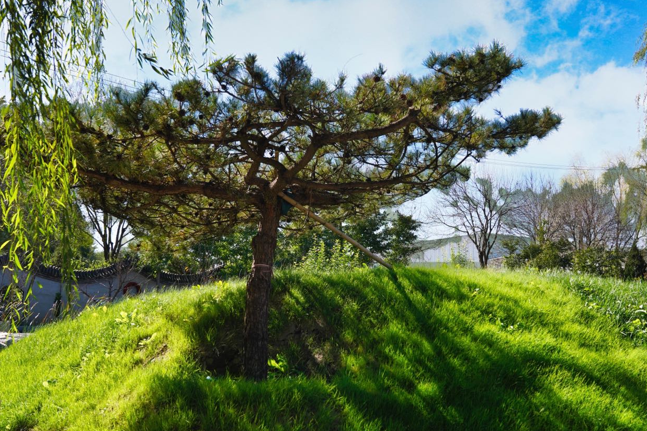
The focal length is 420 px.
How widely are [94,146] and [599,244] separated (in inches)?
846

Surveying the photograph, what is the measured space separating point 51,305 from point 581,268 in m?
17.3

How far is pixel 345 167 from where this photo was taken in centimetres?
518

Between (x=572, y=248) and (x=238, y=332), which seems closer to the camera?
(x=238, y=332)

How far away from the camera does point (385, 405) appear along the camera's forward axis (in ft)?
10.2

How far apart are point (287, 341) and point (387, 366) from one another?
49.7 inches

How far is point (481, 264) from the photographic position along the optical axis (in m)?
18.1

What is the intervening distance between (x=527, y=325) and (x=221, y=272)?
1098cm

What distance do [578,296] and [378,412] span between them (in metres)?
3.59

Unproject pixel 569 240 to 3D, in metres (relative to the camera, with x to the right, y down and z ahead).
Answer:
(12.20, 1.21, 20.84)

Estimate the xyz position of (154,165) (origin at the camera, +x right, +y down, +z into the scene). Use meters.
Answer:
(-1.64, -0.49, 4.12)

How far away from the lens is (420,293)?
197 inches

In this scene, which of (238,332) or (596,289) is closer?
(238,332)

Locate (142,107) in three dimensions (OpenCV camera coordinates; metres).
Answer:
(-1.54, -0.92, 3.61)

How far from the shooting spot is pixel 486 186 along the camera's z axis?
61.8 ft

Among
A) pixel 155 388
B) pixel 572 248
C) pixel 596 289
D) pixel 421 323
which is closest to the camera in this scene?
pixel 155 388

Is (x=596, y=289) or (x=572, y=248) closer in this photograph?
(x=596, y=289)

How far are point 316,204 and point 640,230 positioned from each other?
1953 centimetres

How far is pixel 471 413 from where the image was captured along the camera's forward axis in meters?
3.10

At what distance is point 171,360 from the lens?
384 centimetres

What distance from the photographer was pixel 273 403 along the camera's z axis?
2960 mm

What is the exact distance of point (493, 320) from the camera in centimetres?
451

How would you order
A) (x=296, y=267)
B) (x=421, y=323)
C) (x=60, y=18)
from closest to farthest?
(x=60, y=18), (x=421, y=323), (x=296, y=267)
